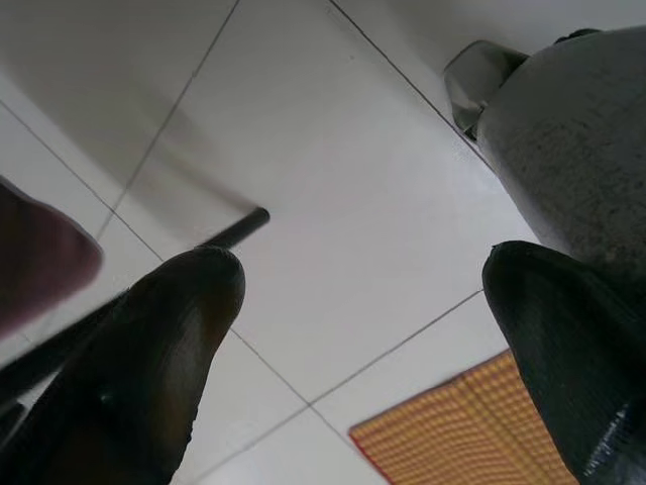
The straight-line distance between the orange mat near x=464, y=435 and point x=423, y=468 is 5 inches.
Going straight from point x=486, y=36 to point x=548, y=399 covers 19 inches.
The range offset of point x=486, y=36 beyond point x=548, y=399 is 15 inches.
Measured from the camera, the farther of point x=531, y=378 and point x=457, y=326 is point x=457, y=326.
From the lens, point x=423, y=468 is about 29 inches away.
Measured from the camera, the orange mat near x=464, y=435 is 27 inches away.
The estimated depth of point x=517, y=419 from the camera is 25 inches.
